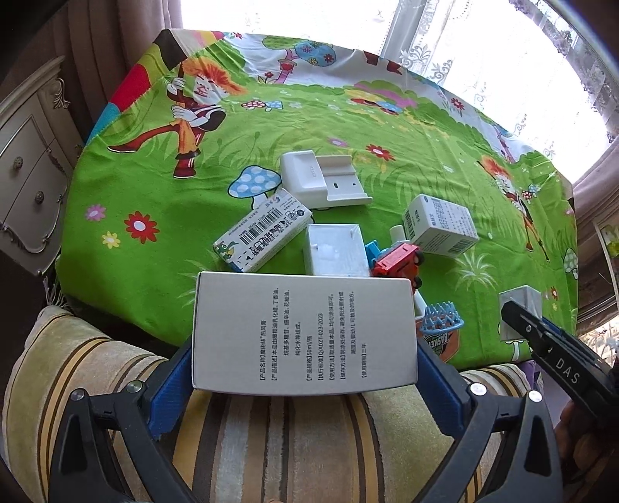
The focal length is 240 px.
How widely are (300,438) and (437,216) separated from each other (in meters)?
0.200

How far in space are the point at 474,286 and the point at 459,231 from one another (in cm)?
7.2

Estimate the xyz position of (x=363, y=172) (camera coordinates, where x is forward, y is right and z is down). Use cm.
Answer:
(25.4, 6.7, -11.0)

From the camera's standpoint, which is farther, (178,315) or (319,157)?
(319,157)

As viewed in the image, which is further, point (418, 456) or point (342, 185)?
point (342, 185)

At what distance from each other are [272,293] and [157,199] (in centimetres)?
18.1

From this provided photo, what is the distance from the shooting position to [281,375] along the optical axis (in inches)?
3.26

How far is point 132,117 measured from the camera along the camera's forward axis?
7.33 inches

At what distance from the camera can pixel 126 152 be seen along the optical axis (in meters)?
0.180

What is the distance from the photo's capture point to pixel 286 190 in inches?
7.87

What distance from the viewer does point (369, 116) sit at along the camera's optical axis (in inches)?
12.99

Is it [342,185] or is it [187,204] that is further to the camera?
[342,185]

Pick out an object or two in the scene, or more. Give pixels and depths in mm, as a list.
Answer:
- striped cushion [310, 444]: 90 mm

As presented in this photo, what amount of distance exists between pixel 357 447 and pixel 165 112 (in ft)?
1.268

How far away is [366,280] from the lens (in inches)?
3.96

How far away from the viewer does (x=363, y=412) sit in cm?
11.1

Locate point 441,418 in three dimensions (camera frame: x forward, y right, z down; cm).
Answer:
(6.6, 5.1, 5.7)

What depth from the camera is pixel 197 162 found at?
0.740 feet
